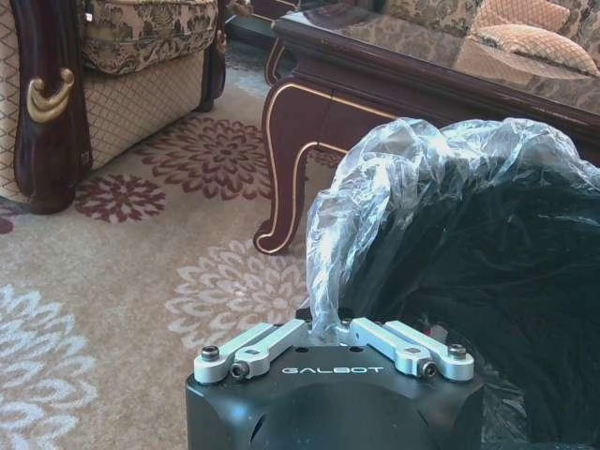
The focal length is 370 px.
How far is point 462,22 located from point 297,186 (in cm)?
180.9

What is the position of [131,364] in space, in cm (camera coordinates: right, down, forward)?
(-28.3, 22.5, 61.2)

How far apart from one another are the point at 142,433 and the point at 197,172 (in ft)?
2.477

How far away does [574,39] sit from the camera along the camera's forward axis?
6.463 feet

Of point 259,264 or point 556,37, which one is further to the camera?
point 556,37

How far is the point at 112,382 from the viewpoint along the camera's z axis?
1.905 feet

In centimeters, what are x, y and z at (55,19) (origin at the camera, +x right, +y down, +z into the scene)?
(-43.9, -37.6, 65.6)

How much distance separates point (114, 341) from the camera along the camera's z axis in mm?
634

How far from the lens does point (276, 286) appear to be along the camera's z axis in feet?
2.712

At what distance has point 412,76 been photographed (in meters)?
0.595

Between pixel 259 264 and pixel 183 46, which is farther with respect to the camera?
pixel 183 46

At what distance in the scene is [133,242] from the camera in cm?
83.1

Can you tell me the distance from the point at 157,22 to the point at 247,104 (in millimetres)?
816

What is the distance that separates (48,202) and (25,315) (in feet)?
0.916

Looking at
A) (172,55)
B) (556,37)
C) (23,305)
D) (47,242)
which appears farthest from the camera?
(556,37)

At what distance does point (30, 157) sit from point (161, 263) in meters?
0.325

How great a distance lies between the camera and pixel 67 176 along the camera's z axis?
81.9 centimetres

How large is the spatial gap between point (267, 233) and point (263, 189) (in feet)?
0.936

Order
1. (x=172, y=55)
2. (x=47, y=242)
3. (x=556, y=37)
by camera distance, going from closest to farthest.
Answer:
(x=47, y=242) < (x=172, y=55) < (x=556, y=37)

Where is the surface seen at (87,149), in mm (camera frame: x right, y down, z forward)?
(-502, -188, 862)

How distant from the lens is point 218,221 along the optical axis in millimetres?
962

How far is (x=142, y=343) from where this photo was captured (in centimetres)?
64.5

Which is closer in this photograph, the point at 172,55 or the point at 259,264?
the point at 259,264
